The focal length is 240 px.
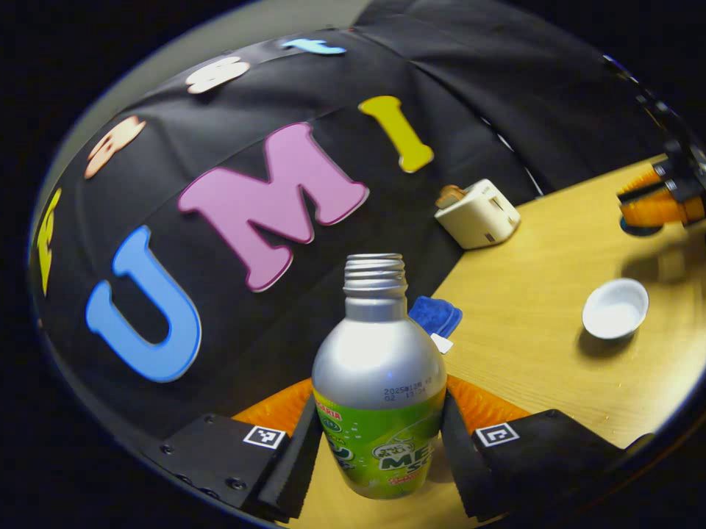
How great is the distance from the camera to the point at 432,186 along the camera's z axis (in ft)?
2.130

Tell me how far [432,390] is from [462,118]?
99.0cm

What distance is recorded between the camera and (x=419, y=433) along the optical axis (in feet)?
0.250

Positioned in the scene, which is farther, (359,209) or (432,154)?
(432,154)

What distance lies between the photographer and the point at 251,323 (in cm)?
43.7

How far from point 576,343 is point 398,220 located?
505 millimetres

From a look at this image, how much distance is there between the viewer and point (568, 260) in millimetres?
271

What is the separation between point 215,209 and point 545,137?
1.035 m

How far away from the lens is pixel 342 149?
52.4 cm

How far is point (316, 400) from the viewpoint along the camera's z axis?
9.2 centimetres

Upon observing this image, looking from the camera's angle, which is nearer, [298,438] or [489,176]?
[298,438]

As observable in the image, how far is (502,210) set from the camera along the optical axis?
51.4cm

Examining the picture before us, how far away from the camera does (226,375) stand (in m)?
0.405

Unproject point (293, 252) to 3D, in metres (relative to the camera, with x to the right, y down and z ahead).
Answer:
(-0.122, -0.028, 0.470)

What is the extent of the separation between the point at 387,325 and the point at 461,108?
100.7cm

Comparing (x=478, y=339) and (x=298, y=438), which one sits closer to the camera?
(x=298, y=438)

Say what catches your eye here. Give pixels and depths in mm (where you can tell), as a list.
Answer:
- toaster (478, 212): 522 mm
- cloth (436, 316): 476 mm
- green label (380, 443): 74 mm
- white teacup (615, 309)

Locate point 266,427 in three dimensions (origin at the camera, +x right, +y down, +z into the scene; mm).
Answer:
(-40, 77, 72)
